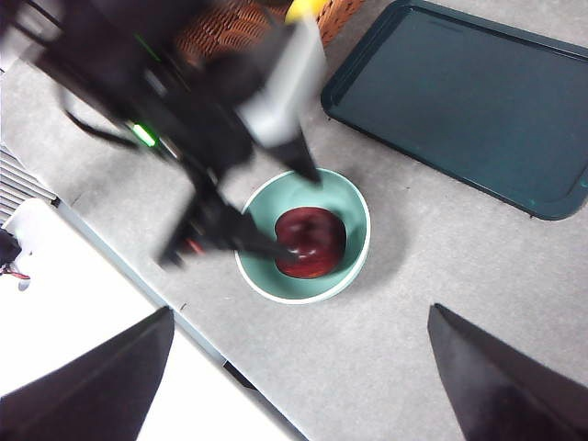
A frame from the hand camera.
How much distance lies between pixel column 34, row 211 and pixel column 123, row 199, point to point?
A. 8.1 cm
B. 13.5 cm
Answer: B.
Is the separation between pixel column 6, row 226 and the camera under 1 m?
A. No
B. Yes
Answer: B.
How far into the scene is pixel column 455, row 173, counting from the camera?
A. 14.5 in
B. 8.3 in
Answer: A.
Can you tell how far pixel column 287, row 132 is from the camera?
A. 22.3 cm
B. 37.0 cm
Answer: A.
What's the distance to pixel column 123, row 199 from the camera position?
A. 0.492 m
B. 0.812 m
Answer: A.
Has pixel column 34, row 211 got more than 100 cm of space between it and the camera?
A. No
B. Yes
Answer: A.
